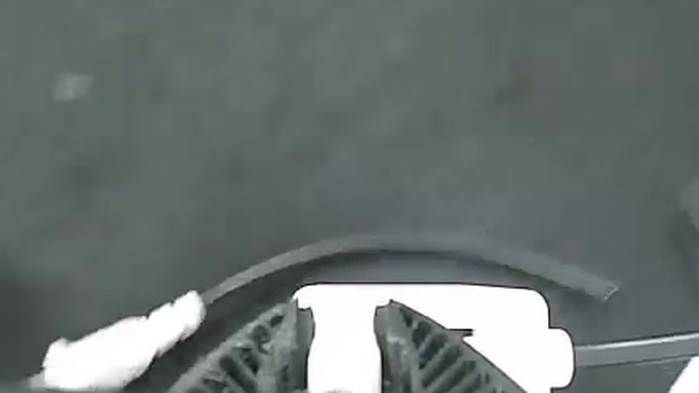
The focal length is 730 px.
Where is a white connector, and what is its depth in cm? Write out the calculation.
Pixel: (105, 360)
Edges: (111, 324), (131, 380)
Apparent size = sqrt((131 - 111)^2 + (380 - 324)^2) = 59 px
Actual size: about 1.6 cm
Depth = focal length * actual size / apparent size = 730 * 1.6 / 59 = 19.8 cm
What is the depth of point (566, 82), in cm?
25.7
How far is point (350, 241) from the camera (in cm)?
22.8
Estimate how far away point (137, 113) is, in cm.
23.7
